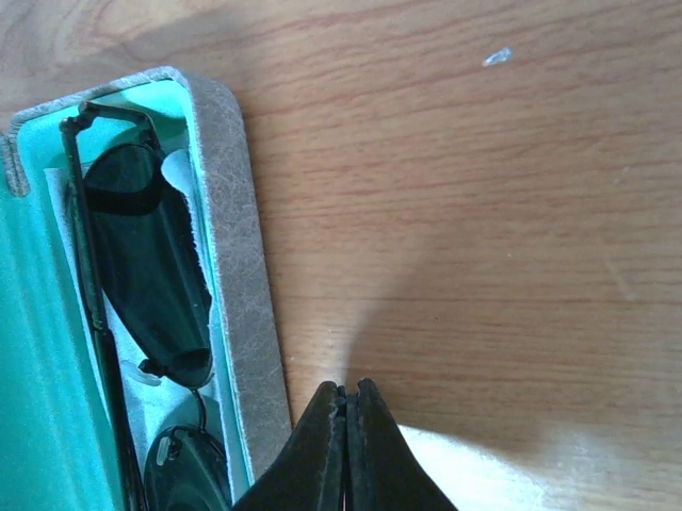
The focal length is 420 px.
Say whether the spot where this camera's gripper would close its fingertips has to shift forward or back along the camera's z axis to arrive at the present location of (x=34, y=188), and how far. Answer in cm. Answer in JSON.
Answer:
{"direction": "forward", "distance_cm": 1.8}

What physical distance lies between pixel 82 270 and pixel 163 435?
4.9 cm

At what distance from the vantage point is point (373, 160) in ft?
0.279

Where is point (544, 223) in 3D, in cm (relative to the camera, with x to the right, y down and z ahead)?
(3.6, -0.5, 7.4)

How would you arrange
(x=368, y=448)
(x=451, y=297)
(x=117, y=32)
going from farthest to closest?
1. (x=117, y=32)
2. (x=451, y=297)
3. (x=368, y=448)

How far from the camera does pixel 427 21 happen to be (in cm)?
7.5

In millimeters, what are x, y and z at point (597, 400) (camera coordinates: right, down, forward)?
(47, 27, 76)

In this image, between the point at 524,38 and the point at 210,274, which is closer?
the point at 524,38

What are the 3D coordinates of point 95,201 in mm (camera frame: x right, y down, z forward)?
(-59, -12, 100)

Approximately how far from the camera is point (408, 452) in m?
0.062

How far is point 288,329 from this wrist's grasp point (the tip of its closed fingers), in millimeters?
21

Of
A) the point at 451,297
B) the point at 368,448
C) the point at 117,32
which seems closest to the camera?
the point at 368,448

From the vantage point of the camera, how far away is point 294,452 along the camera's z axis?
62 mm

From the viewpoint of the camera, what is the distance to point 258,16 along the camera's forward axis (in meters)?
0.089

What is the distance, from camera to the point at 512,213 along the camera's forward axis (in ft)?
0.249

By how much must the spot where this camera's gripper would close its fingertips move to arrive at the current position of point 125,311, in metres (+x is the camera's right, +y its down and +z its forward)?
(-0.054, -0.018, 0.006)

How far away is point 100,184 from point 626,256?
11.1cm

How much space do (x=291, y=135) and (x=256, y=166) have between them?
1.2 cm

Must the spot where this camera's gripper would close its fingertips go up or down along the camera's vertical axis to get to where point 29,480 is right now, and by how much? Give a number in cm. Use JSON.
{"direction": "down", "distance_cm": 2.7}

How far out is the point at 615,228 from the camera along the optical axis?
2.73 inches

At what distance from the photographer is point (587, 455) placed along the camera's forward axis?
79mm

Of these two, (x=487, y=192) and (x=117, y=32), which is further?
(x=117, y=32)

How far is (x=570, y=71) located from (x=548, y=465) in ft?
0.243

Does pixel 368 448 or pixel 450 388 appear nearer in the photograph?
pixel 368 448

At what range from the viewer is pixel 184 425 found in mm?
109

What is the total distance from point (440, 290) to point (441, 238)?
0.010m

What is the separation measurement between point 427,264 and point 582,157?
0.033 metres
